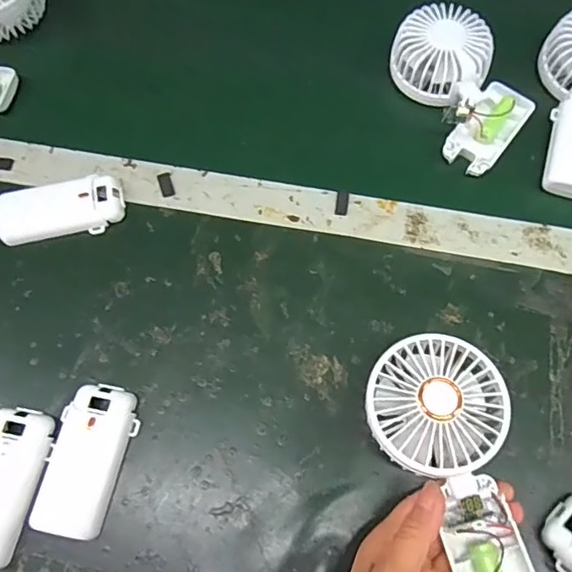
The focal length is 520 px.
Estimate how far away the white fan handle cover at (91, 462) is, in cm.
34.0
